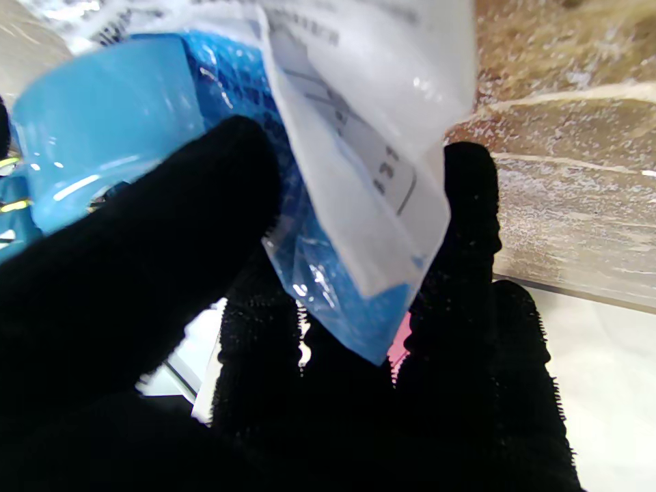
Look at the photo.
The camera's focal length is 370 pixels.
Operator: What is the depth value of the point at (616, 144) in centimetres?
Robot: 11.2 cm
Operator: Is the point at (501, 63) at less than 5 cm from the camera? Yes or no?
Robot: no
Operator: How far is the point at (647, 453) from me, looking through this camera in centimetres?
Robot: 43.4 cm
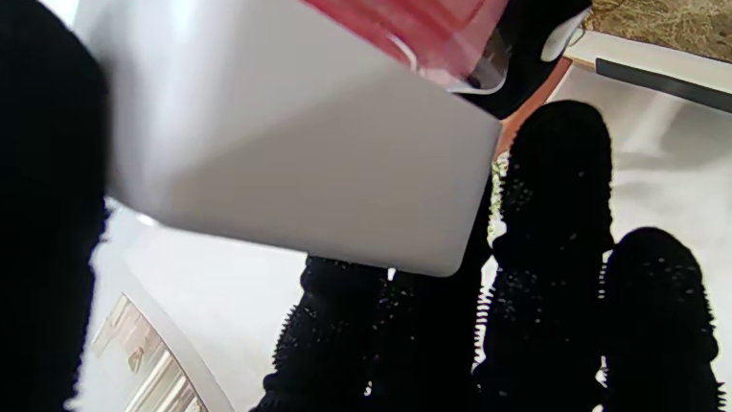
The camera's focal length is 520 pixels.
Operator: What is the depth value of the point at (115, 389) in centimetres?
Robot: 83.8 cm
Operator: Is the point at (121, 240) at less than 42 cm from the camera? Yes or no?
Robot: no
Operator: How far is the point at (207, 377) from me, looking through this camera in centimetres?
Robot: 73.9 cm
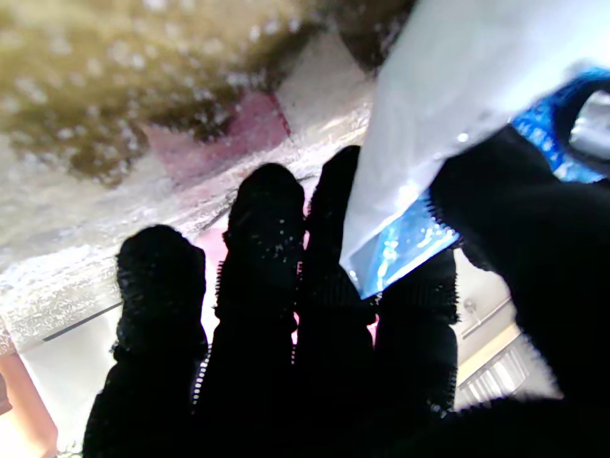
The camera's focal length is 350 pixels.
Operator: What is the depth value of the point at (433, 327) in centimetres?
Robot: 10.2 cm
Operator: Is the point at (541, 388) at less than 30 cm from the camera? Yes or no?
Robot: no
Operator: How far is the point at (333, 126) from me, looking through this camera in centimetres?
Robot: 10.6 cm
